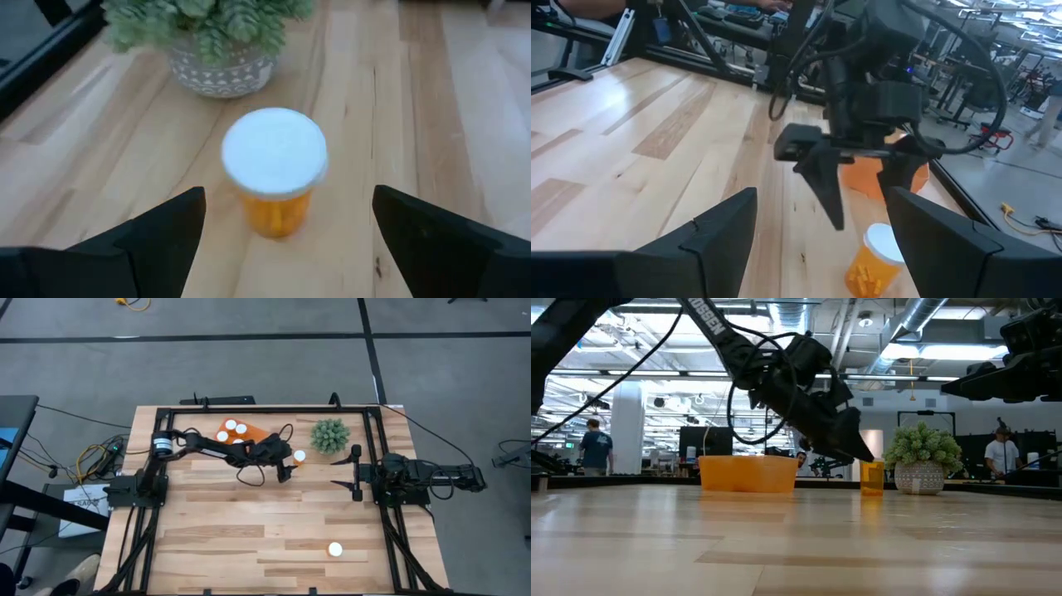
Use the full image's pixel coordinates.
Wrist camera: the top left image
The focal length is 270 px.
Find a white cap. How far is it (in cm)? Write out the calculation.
Position in the image: (274, 168)
Edges: (221, 154), (326, 154)
Size in pixels = 326 − 221 = 105 px
Real size ≈ 4.4 cm
Depth = focal length × real size / size in pixels = 270 × 4.4 / 105 = 11.3 cm
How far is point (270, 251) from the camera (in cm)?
15.5
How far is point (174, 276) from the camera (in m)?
0.080
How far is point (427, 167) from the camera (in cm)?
18.2
